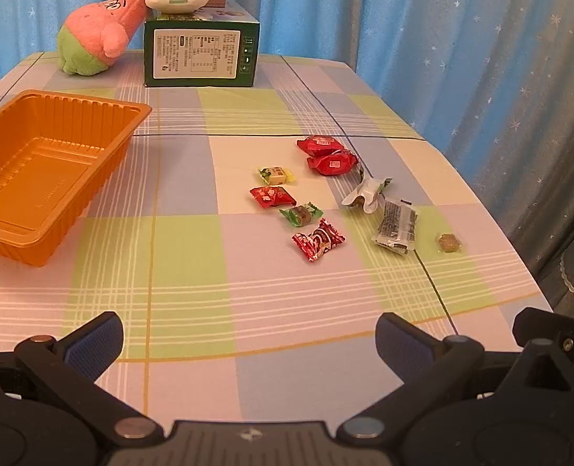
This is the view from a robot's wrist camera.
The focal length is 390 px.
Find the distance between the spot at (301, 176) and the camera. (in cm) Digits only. 51.2
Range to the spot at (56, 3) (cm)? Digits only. 81.0
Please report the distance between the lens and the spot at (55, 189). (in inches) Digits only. 16.0
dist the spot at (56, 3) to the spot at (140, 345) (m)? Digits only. 1.037
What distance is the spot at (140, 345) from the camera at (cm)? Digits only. 29.5
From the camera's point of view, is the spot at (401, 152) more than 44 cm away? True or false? true
